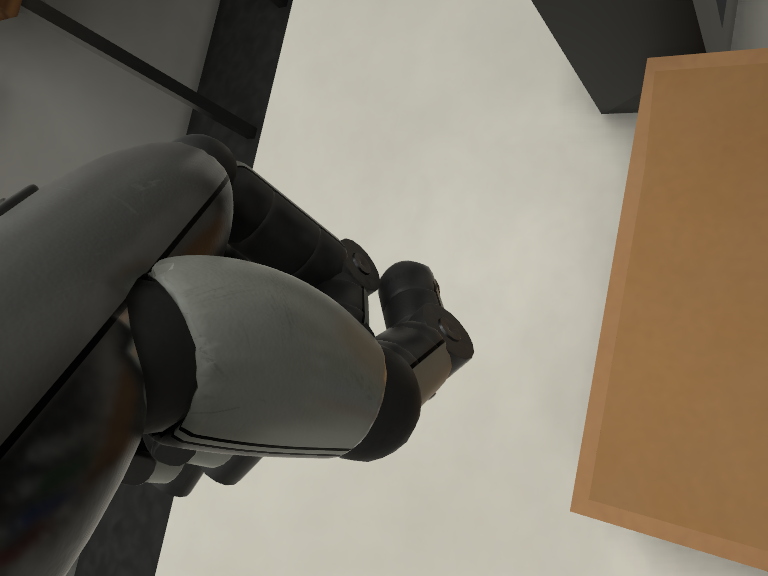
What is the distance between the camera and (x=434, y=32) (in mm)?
588

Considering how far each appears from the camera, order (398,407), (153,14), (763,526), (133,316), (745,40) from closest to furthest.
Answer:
(133,316) → (398,407) → (763,526) → (745,40) → (153,14)

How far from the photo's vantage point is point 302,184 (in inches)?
25.03

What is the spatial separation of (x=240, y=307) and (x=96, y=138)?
1854 mm

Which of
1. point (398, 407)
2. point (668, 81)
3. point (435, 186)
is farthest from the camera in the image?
point (435, 186)

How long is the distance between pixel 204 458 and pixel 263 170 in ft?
1.895

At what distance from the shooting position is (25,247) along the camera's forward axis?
2.74 inches

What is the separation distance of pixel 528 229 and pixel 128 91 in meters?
1.601

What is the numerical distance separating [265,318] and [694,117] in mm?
318

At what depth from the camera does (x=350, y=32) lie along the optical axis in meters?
0.644

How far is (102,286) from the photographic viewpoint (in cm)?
7.1

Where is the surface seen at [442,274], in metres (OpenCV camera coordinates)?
(0.047, -0.011, 0.531)

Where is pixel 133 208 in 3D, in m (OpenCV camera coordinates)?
(-0.032, -0.010, 0.084)

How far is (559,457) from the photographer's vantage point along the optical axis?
1.480 feet

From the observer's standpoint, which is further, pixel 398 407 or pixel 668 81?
pixel 668 81

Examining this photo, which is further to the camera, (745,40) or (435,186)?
(435,186)

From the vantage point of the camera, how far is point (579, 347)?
18.09 inches

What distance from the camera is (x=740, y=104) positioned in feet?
1.056

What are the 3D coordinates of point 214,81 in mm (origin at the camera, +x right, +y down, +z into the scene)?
(-500, -610, 1943)

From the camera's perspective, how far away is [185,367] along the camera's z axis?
7.6 cm

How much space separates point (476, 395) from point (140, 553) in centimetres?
151.5

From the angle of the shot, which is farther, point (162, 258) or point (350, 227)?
point (350, 227)

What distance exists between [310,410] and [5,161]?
5.708ft
